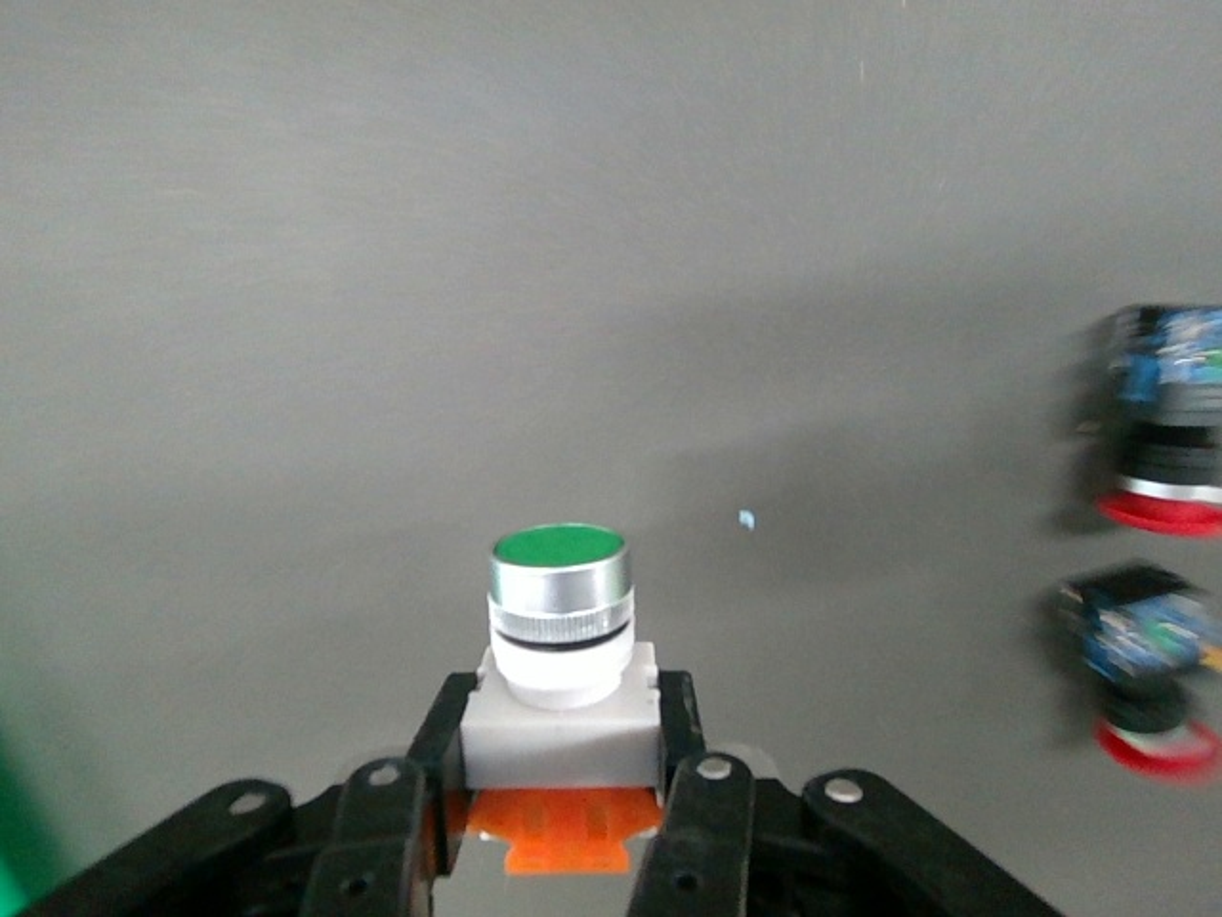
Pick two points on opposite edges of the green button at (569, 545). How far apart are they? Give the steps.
True size ≈ 2.6 cm
Opposite edges: (495, 545), (623, 545)
Apparent size = 623 − 495 = 128 px
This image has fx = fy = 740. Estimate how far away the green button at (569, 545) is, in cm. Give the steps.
Depth = focal length × true size / apparent size = 740 × 2.6 / 128 = 15.0 cm
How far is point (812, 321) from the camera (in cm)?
25.9
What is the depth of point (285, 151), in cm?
24.2
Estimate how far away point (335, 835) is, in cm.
9.8
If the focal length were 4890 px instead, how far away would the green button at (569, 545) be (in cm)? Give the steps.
Depth = focal length × true size / apparent size = 4890 × 2.6 / 128 = 99.3 cm
